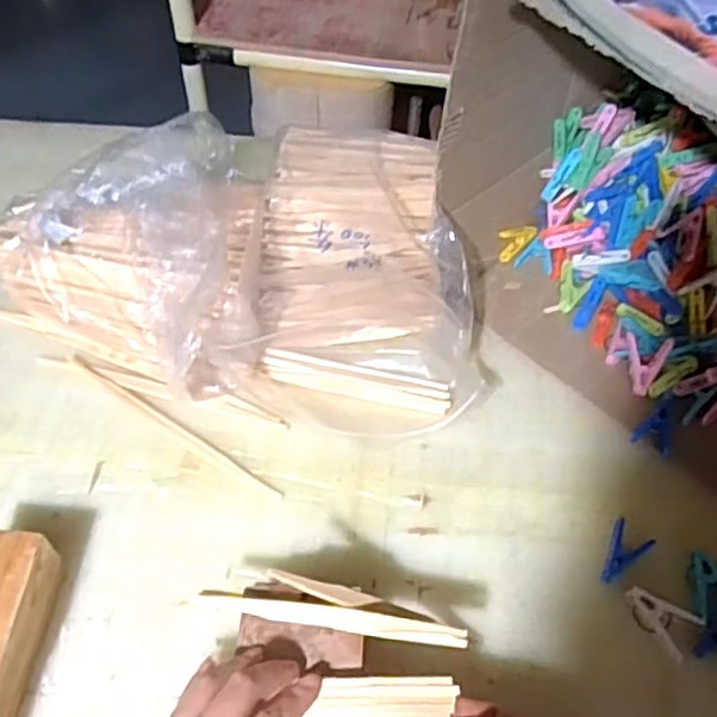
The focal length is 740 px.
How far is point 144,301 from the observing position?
661 mm

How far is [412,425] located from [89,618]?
297mm

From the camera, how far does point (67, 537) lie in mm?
579

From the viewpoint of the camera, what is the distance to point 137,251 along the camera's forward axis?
0.69 meters

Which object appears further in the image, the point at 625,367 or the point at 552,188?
the point at 552,188

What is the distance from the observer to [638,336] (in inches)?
27.14

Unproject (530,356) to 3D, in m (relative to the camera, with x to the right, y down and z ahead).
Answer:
(0.162, -0.002, 0.701)

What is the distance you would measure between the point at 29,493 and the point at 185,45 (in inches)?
24.99

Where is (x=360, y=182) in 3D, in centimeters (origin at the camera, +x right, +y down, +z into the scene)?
(0.2, -17.0, 71.9)

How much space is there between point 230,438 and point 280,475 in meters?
0.06

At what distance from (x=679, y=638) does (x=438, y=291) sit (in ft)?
1.14

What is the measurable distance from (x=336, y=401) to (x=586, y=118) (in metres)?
0.39

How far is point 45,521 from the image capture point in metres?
0.59

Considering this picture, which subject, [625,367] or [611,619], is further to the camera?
[625,367]

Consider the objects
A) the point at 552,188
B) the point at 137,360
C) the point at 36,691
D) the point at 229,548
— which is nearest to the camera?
the point at 36,691

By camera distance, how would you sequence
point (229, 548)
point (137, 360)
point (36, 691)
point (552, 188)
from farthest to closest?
point (552, 188), point (137, 360), point (229, 548), point (36, 691)

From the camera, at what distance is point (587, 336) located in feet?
2.34

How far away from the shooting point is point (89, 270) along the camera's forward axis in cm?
68.4

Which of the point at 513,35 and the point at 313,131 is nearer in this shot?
the point at 513,35

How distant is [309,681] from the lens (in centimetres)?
44.6

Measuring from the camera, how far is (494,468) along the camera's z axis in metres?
0.63

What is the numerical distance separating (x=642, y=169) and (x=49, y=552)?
2.071ft

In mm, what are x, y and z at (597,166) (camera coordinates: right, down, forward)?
(235, -190, 732)
